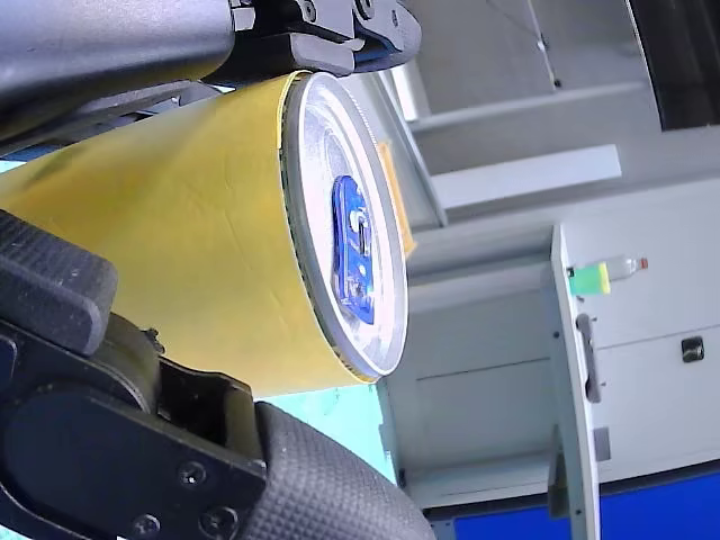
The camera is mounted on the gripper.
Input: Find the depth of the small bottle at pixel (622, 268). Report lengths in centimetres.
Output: Roughly 175.6 centimetres.
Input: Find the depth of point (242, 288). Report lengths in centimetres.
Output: Roughly 10.6 centimetres.
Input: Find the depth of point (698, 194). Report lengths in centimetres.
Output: Roughly 213.9 centimetres.
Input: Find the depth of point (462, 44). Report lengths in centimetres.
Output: Roughly 237.3 centimetres.
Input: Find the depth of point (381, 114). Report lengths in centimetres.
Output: Roughly 206.9 centimetres.
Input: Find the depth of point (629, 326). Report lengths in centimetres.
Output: Roughly 226.5 centimetres.
